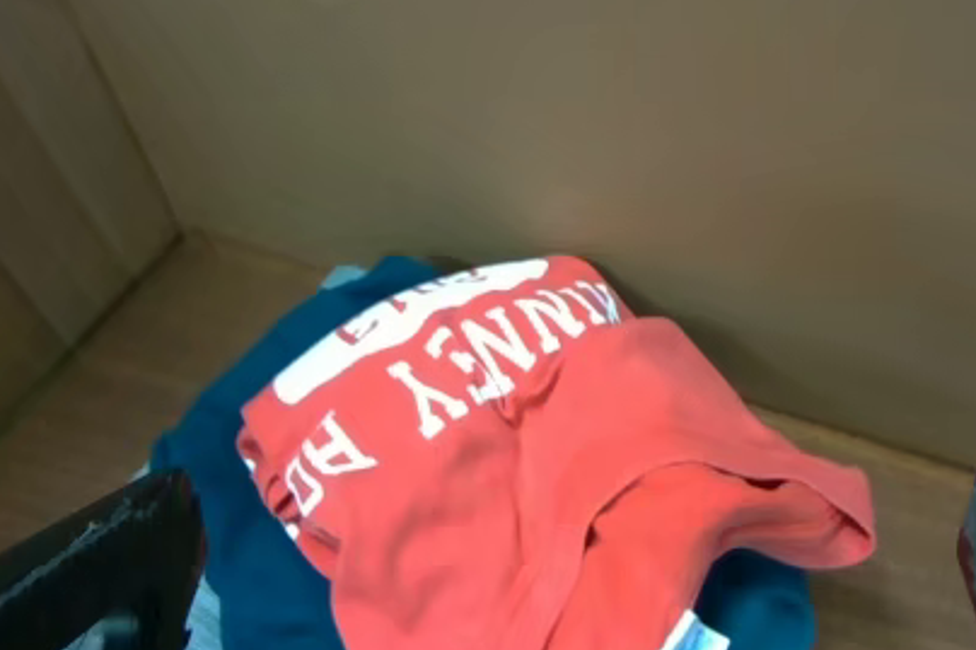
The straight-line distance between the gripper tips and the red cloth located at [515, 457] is 0.24 m.
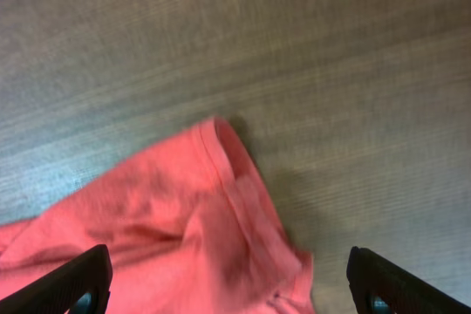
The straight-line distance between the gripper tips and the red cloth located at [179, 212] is 0.08 m.
